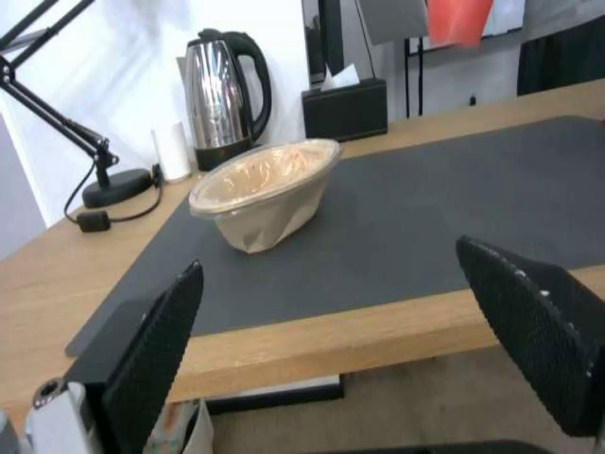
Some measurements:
In this picture, how far from the camera is pixel (337, 115)? -> About 28.6 inches
Find the depth of pixel (471, 83). -> About 107.1 inches
depth of pixel (271, 262) -> About 13.5 inches
Pick the nearer of pixel (463, 370) and pixel (213, 261). -> Pixel (213, 261)
In terms of depth, which comes first from the camera: pixel (101, 51) or pixel (263, 259)? -> Pixel (263, 259)
Estimate how far pixel (101, 51) lies from pixel (263, 259) in the physical scene. -> About 29.9 inches
